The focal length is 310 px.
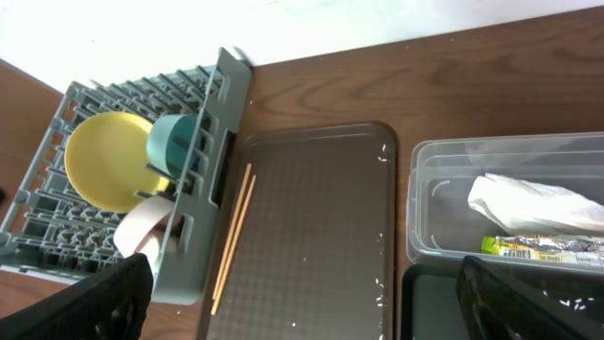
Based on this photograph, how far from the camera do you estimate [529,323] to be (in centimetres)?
6.6

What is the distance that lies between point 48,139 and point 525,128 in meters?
0.97

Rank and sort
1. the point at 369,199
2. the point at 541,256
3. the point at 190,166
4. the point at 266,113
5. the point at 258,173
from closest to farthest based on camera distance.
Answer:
the point at 541,256 → the point at 369,199 → the point at 190,166 → the point at 258,173 → the point at 266,113

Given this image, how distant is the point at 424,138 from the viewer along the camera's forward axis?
1.557ft

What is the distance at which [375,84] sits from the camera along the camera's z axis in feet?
1.79

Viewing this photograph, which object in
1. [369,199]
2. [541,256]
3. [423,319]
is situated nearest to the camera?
[541,256]

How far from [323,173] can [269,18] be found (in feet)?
0.97

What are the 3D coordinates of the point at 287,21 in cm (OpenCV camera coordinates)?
(-2.6, -26.8, 55.7)

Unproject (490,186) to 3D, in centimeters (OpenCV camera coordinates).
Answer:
(23.8, 2.1, 39.0)

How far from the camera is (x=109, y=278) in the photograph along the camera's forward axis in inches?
3.02

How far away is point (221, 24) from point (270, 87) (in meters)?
0.15

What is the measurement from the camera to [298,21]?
1.815 feet

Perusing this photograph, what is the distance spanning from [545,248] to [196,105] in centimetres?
65.4

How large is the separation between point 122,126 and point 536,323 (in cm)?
63.6

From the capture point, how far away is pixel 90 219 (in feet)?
2.23

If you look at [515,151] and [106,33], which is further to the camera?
[106,33]

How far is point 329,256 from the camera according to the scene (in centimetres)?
46.0

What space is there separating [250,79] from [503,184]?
1.668 ft

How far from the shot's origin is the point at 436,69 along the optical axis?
20.10 inches

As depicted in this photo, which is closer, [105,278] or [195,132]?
[105,278]

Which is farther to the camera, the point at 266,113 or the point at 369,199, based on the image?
the point at 266,113

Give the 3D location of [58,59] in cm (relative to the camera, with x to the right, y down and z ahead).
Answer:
(-61.2, -27.7, 76.9)

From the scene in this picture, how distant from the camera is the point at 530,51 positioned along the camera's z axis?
46.1 cm
